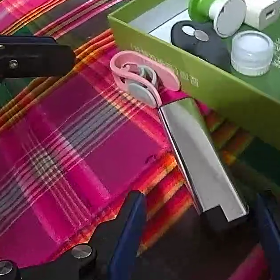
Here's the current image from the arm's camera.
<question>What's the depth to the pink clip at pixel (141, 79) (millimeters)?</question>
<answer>155 millimeters</answer>
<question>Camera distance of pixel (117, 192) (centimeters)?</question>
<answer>14.1 centimeters</answer>
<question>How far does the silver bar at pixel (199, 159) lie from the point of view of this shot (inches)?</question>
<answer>4.9 inches</answer>
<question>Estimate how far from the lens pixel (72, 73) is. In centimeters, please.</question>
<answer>20.2 centimeters</answer>
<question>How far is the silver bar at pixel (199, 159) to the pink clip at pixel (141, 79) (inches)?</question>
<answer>2.4 inches</answer>
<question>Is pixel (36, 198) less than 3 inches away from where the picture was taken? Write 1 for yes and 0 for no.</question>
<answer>0</answer>
